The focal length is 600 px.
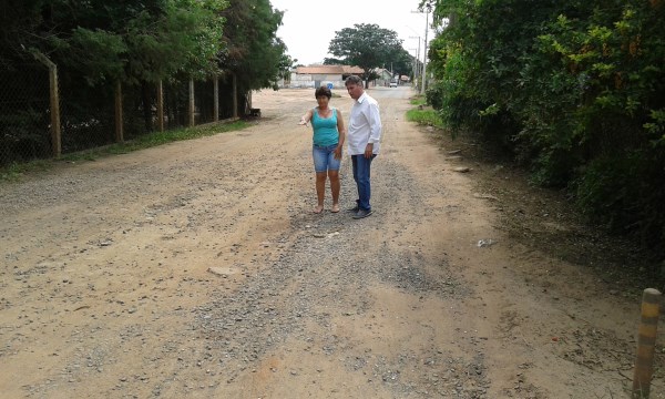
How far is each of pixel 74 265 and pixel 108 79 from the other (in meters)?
8.90

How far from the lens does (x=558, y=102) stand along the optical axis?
17.5 ft

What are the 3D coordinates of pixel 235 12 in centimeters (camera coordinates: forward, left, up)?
(2241, 364, 702)

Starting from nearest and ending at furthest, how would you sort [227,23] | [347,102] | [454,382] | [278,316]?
[454,382], [278,316], [227,23], [347,102]

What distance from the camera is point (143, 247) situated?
6168 millimetres

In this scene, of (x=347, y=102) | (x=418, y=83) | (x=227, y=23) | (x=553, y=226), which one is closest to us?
(x=553, y=226)

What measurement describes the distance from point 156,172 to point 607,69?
8.26 metres

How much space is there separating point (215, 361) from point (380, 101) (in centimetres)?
4507

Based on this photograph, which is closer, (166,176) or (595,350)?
(595,350)

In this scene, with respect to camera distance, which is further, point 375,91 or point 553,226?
point 375,91

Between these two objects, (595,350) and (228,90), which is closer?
(595,350)

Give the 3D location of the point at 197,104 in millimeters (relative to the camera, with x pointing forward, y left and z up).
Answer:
(21781, 4920, 3462)

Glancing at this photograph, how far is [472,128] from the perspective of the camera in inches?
525

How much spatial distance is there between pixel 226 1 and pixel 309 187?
1178cm

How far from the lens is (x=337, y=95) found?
59.4 metres

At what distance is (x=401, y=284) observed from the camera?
5.28m

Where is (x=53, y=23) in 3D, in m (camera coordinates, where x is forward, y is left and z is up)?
(11.75, 5.49, 3.46)

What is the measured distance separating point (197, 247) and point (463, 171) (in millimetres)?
6572

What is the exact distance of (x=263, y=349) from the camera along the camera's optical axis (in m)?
4.05

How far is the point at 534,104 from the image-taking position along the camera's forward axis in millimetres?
5742

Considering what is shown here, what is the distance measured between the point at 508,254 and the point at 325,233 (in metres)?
2.02

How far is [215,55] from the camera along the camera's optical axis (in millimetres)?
20594

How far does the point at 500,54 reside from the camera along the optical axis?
5.97 m
